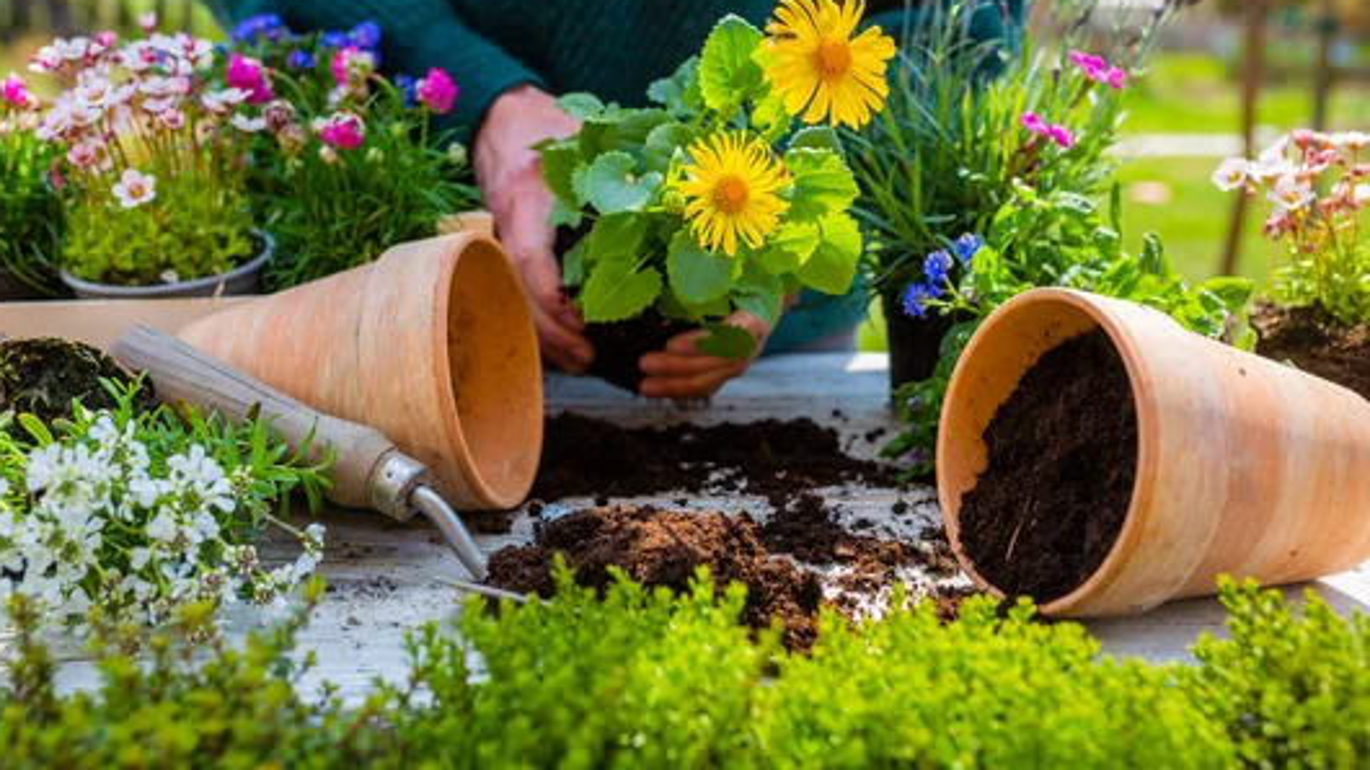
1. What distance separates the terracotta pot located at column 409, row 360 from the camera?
98.9 cm.
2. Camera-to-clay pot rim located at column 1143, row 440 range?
87.7 cm.
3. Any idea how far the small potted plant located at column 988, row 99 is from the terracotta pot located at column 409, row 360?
34.8 cm.
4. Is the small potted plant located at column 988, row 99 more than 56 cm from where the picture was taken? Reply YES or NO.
YES.
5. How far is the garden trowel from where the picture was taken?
98.9 cm.
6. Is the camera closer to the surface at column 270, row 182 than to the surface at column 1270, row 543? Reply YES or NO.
NO.
